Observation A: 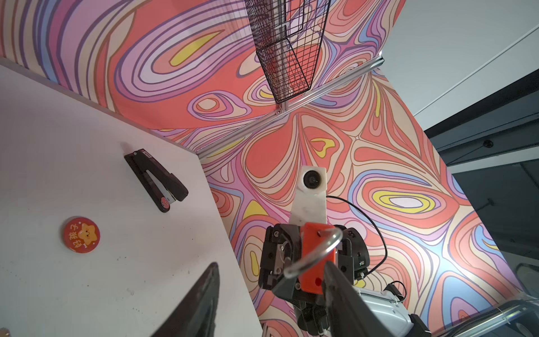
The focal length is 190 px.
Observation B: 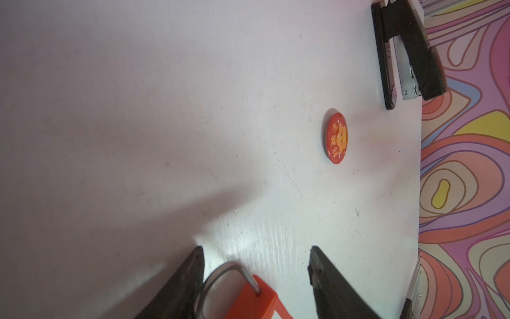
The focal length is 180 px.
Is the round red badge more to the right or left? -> right
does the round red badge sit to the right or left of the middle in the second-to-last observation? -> left
